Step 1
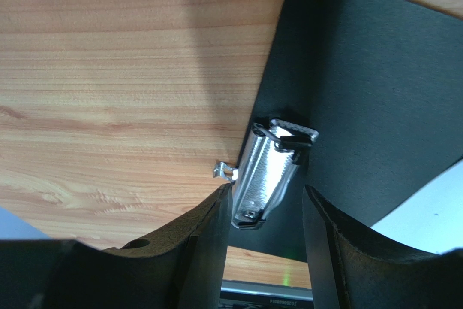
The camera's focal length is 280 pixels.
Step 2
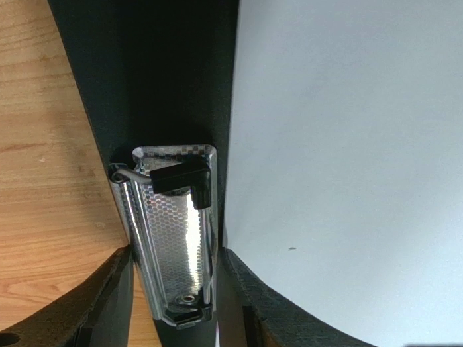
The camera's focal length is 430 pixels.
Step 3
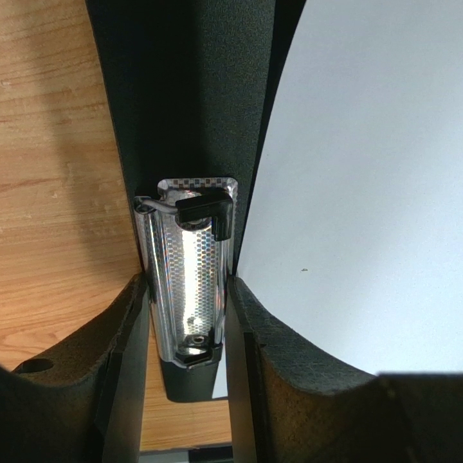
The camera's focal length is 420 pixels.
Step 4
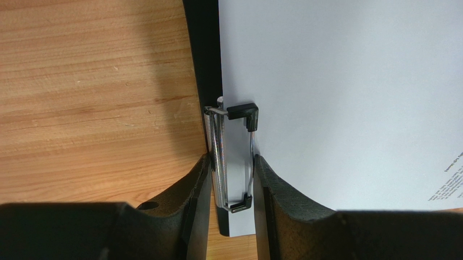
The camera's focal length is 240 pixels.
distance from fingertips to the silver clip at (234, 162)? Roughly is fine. 4mm
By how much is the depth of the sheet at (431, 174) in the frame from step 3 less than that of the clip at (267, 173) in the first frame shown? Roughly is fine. 21mm
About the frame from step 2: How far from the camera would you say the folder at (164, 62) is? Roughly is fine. 92mm
